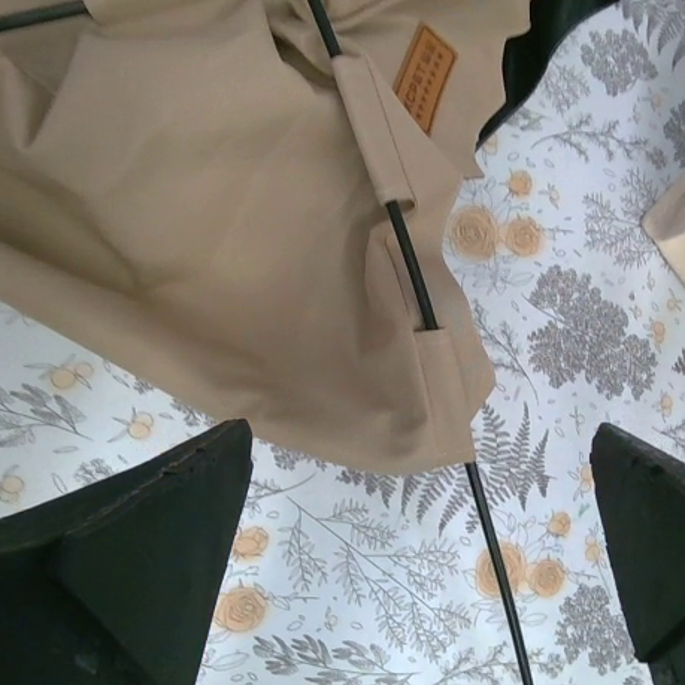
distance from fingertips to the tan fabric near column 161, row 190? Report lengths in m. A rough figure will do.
Around 0.21 m

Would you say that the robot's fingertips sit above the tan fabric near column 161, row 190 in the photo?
No

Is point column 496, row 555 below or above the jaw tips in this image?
Below

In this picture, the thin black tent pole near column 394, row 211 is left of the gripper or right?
Left

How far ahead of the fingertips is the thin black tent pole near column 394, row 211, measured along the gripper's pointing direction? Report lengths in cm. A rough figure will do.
Around 15 cm

